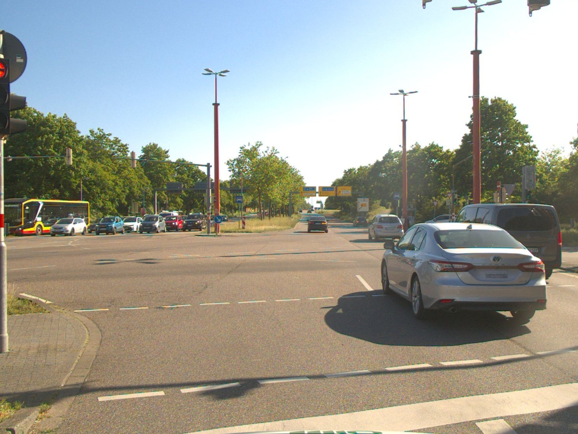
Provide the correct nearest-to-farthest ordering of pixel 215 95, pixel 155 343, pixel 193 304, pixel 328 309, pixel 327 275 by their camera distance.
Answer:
1. pixel 155 343
2. pixel 328 309
3. pixel 193 304
4. pixel 327 275
5. pixel 215 95

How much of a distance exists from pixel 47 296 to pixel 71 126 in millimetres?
58918

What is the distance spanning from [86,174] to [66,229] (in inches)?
831

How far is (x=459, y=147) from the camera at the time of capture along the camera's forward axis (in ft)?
231

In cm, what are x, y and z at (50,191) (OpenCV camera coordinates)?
(-2795, -289, 6917)

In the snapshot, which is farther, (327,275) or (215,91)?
(215,91)

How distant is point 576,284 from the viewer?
13.4 m

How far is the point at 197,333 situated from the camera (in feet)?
26.0

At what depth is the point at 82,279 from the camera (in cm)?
1409

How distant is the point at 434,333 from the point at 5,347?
5296mm

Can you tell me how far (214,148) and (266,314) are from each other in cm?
3964

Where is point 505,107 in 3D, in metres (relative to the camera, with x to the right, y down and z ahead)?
(24.06, -11.55, 63.94)

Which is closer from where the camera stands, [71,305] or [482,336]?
[482,336]

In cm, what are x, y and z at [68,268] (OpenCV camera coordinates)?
(-640, 142, 1710)

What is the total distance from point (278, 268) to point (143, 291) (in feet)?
18.1

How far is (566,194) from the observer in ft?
220

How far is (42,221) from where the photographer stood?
2157 inches

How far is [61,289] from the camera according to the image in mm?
12453

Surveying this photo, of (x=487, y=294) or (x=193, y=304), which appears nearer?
(x=487, y=294)

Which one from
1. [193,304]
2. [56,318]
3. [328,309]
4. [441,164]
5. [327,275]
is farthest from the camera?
[441,164]

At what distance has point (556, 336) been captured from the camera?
7.59m

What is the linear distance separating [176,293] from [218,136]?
122ft

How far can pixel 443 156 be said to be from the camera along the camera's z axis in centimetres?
7222
